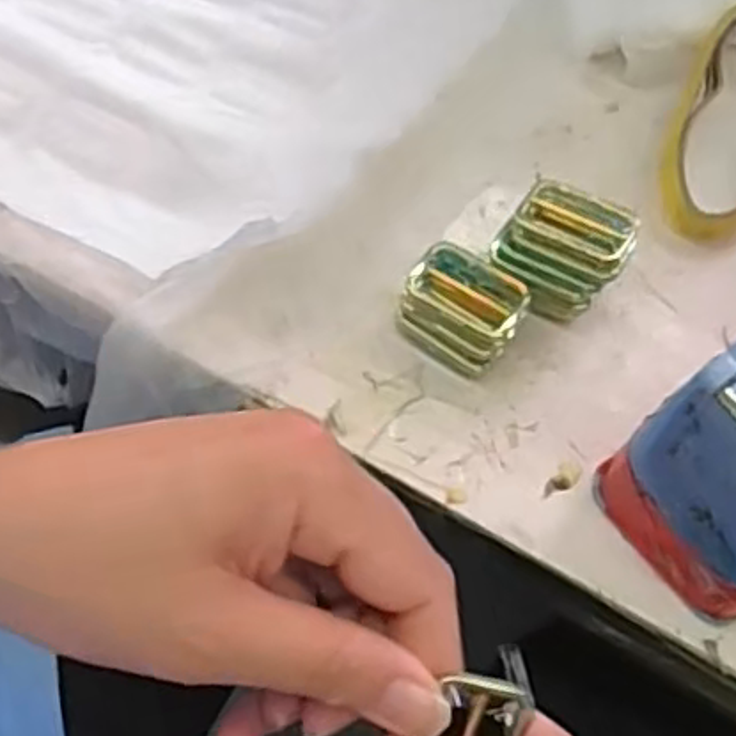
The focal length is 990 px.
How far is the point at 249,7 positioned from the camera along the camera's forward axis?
47.1cm

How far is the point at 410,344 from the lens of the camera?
40.0 cm

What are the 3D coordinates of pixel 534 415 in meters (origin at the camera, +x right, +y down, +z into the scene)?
(0.065, 0.019, 0.387)

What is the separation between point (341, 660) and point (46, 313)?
24.2 centimetres

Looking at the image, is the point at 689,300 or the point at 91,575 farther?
the point at 689,300

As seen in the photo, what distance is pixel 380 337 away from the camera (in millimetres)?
403

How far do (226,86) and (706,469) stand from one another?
0.270 m

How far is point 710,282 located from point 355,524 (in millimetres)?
230

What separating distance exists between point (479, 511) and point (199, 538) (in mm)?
153

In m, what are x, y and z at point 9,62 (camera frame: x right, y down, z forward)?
(-0.157, -0.133, 0.443)

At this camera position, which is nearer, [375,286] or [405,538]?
[405,538]

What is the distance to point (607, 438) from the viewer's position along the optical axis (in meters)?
0.378

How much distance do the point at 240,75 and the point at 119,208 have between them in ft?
0.288

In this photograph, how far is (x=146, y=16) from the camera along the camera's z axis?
46.4 cm

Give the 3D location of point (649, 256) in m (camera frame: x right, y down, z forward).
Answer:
(0.118, -0.046, 0.417)

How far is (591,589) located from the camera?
353 millimetres

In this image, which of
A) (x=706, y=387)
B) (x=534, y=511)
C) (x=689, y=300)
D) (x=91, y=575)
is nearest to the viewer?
(x=91, y=575)

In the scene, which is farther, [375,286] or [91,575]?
[375,286]

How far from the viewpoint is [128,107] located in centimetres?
42.9

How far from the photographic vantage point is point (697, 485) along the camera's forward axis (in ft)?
1.022

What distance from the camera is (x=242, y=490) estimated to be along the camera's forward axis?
0.244 m

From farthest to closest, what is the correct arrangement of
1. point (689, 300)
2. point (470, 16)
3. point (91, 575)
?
point (470, 16) > point (689, 300) > point (91, 575)

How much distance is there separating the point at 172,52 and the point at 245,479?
0.903 feet
